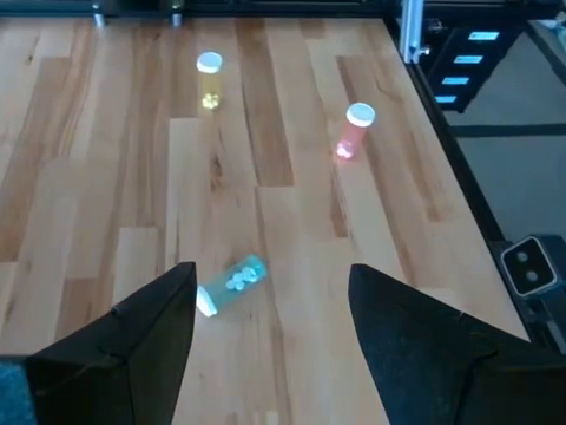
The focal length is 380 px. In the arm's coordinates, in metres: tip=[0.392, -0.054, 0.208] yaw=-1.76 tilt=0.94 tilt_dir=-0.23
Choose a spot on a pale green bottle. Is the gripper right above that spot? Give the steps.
Pale green bottle: pixel (232, 283)
Where the gripper would land: (246, 402)
Offset right in the picture ≈ -0.012 m
Offset up in the picture ≈ 0.089 m
Picture right, in the arm's axes = (cos(yaw), sin(yaw)) = (cos(-1.76), sin(-1.76)) = (-0.188, -0.982)
Picture up, in the arm's axes = (-sin(yaw), cos(yaw)) = (0.982, -0.188)
Move = offset right * picture right + offset up * picture up = -0.012 * (-0.188, -0.982) + 0.089 * (0.982, -0.188) = (0.090, -0.005) m
Target = tip + move = (0.392, -0.054) + (0.090, -0.005) = (0.482, -0.059) m
Distance to move = sqrt(0.090^2 + (-0.005)^2) = 0.090 m
Lined up (within 0.02 m)? 0.090 >= 0.02, so no
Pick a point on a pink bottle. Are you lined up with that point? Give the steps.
Pink bottle: pixel (354, 128)
Where the gripper would land: (246, 402)
Offset right in the picture ≈ 0.107 m
Offset up in the picture ≈ 0.241 m
Picture right, in the arm's axes = (cos(yaw), sin(yaw)) = (cos(-1.76), sin(-1.76)) = (-0.188, -0.982)
Picture up, in the arm's axes = (-sin(yaw), cos(yaw)) = (0.982, -0.188)
Move = offset right * picture right + offset up * picture up = 0.107 * (-0.188, -0.982) + 0.241 * (0.982, -0.188) = (0.217, -0.150) m
Target = tip + move = (0.392, -0.054) + (0.217, -0.150) = (0.609, -0.204) m
Distance to move = sqrt(0.217^2 + (-0.150)^2) = 0.264 m
Lined up (within 0.02 m)? 0.264 >= 0.02, so no
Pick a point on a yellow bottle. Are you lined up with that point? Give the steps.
Yellow bottle: pixel (209, 80)
Where the gripper would land: (246, 402)
Offset right in the picture ≈ -0.044 m
Offset up in the picture ≈ 0.330 m
Picture right, in the arm's axes = (cos(yaw), sin(yaw)) = (cos(-1.76), sin(-1.76)) = (-0.188, -0.982)
Picture up, in the arm's axes = (-sin(yaw), cos(yaw)) = (0.982, -0.188)
Move = offset right * picture right + offset up * picture up = -0.044 * (-0.188, -0.982) + 0.330 * (0.982, -0.188) = (0.332, -0.019) m
Target = tip + move = (0.392, -0.054) + (0.332, -0.019) = (0.724, -0.073) m
Distance to move = sqrt(0.332^2 + (-0.019)^2) = 0.333 m
Lined up (within 0.02 m)? 0.333 >= 0.02, so no
